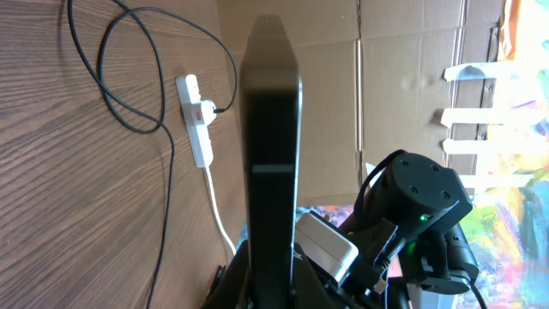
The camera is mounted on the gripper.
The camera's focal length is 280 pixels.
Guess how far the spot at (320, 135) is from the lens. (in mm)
1011 millimetres.

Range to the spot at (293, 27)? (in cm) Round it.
90 centimetres.

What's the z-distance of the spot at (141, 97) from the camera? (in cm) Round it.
45 centimetres.

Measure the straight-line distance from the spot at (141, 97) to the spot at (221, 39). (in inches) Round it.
22 inches.

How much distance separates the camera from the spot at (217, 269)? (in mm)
723 millimetres.

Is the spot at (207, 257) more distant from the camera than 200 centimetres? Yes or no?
No.

